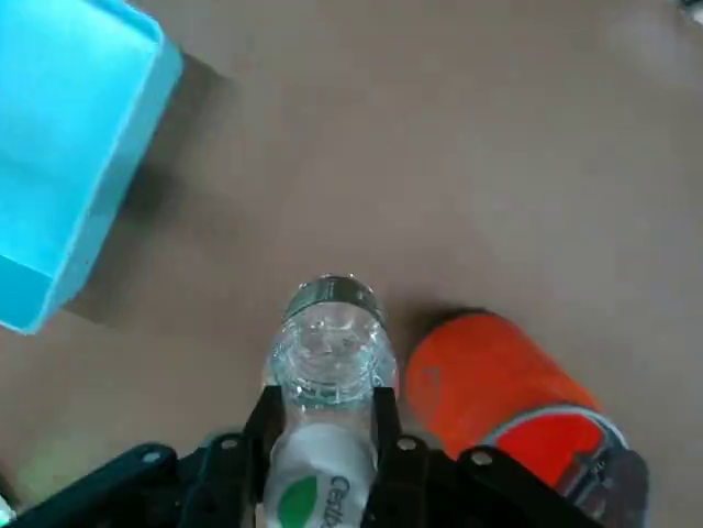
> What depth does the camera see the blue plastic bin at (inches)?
17.5
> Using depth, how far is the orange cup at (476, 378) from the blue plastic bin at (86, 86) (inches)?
20.0
